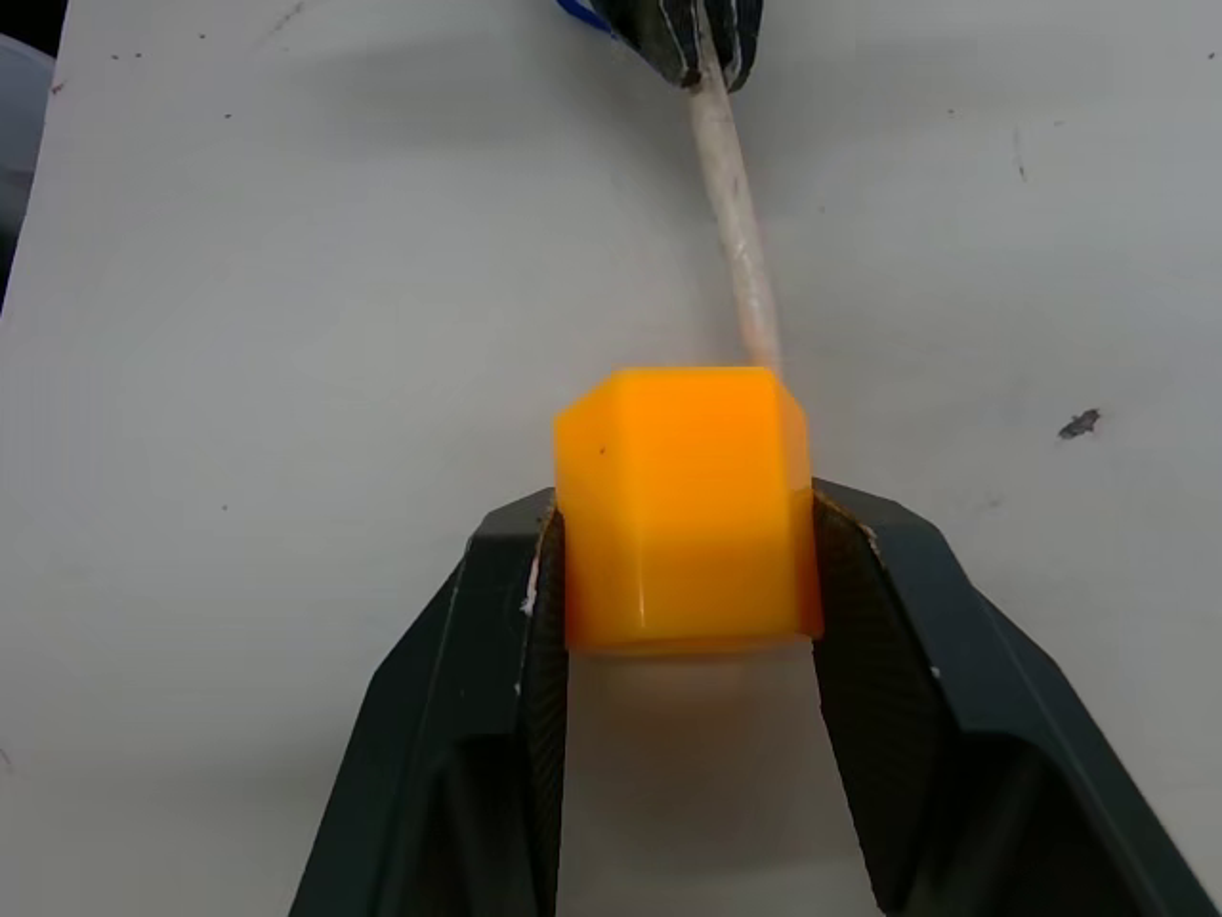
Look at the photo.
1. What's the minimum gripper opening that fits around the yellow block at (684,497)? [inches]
1.1 inches
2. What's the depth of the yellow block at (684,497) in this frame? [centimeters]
7.8 centimeters
